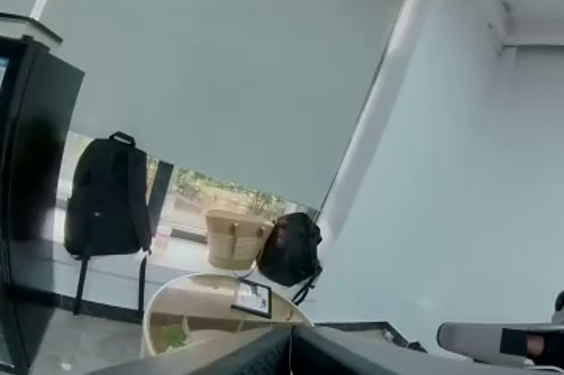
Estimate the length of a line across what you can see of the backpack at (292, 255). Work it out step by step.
Physical size ≈ 39.9 cm
Opposite edges: (279, 283), (311, 219)
Size in the image = √((311 − 279)² + (283 − 219)²) = 72 px
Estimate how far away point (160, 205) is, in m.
1.169
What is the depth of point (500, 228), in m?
1.489
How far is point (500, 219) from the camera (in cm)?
150.1
